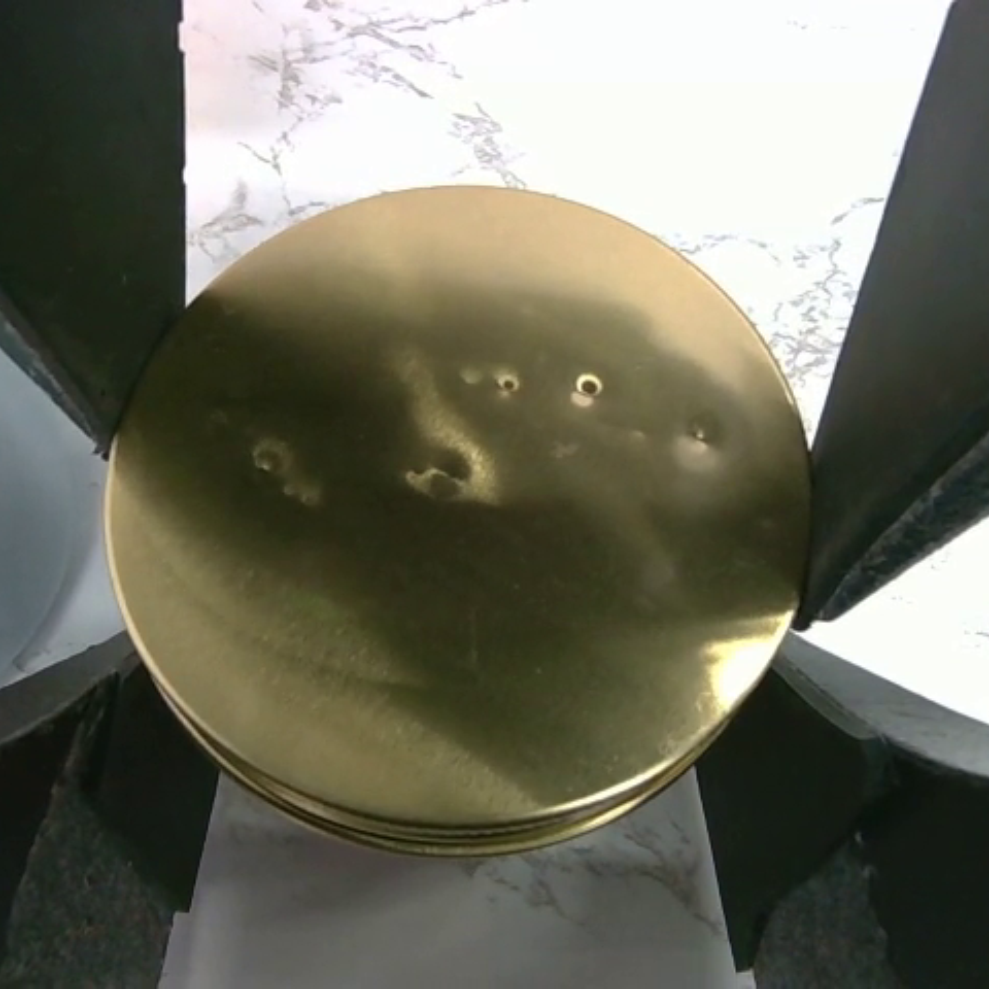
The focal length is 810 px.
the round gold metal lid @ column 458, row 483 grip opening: 78 mm.
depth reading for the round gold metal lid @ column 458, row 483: 90 mm.
